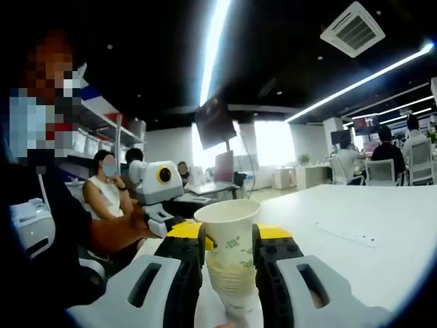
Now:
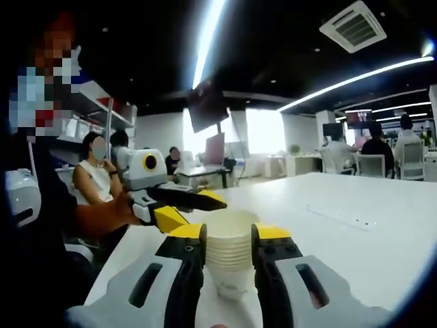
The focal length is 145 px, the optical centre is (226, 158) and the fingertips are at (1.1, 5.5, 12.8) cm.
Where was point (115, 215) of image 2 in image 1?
[129, 230]
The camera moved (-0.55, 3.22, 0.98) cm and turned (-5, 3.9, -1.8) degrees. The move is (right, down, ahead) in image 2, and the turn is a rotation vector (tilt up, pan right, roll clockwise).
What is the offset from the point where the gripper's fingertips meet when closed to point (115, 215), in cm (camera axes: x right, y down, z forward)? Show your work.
Match in image 1: (129, 230)
Lens distortion: too large to triangulate
Depth ~ 21.6 cm
Right of the camera ~ -23.1 cm
Down from the camera ~ 11.7 cm
Offset = (right, down, depth) - fingertips = (-23.1, 11.7, 21.6) - (1.1, 5.5, 12.8) = (-24.2, 6.2, 8.8) cm
Would the fingertips close on that exact spot? no
